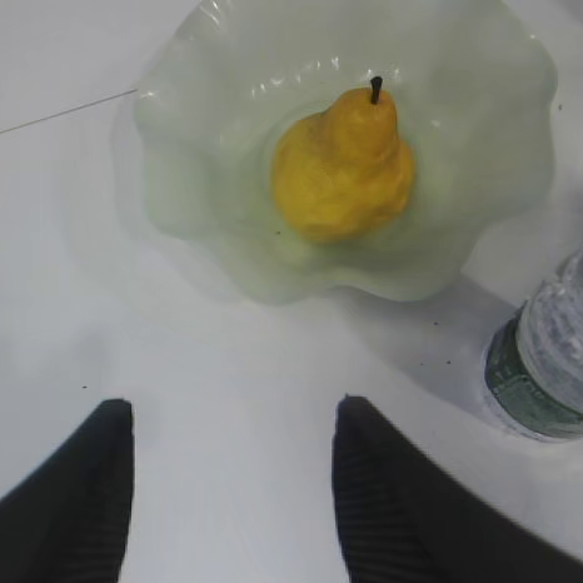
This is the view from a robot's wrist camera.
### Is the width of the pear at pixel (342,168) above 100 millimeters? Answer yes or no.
No.

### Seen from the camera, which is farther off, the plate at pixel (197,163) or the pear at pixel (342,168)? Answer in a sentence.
Of the plate at pixel (197,163) and the pear at pixel (342,168), the more remote from the camera is the plate.

